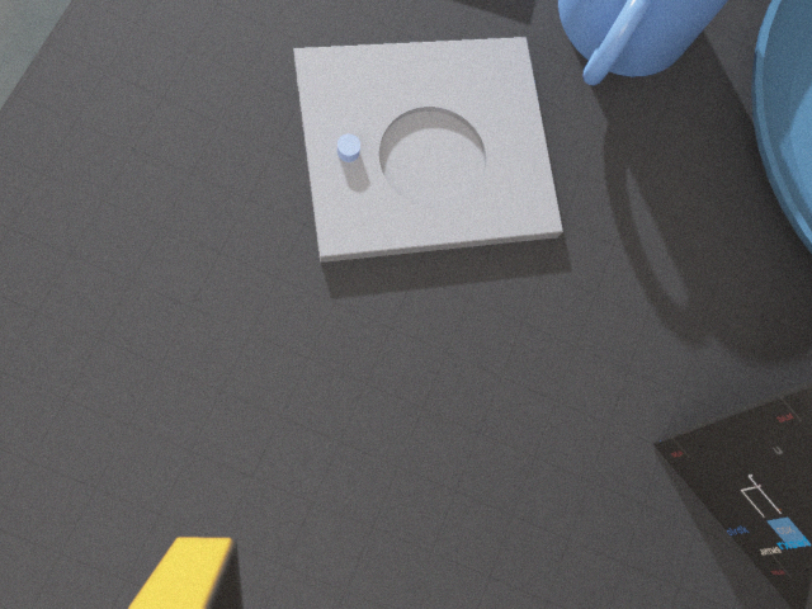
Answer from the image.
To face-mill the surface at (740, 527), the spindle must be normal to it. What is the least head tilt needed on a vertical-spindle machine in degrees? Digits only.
75

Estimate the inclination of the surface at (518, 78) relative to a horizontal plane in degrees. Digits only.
0

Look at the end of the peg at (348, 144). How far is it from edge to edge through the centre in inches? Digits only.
0.4

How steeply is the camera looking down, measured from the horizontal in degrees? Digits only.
76

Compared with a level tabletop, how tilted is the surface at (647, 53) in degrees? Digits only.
90

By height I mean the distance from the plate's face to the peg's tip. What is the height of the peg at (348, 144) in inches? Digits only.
0.3

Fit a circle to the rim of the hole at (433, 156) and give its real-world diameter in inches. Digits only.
2.1

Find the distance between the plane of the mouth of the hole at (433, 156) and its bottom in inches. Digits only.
0.2

